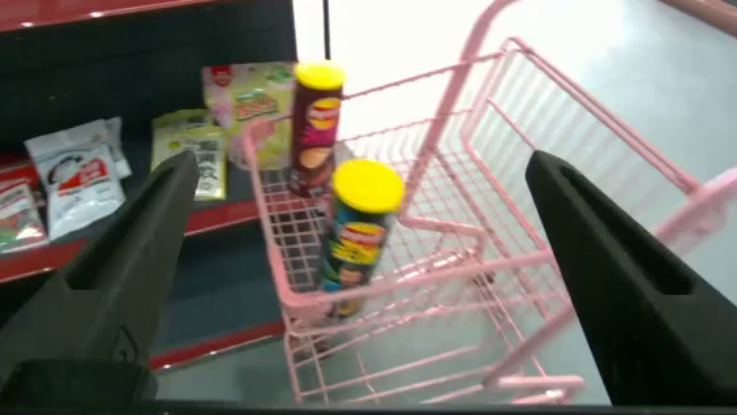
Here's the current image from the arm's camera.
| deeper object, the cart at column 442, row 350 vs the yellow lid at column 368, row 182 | The cart |
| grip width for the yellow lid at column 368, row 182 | 0.063 m |
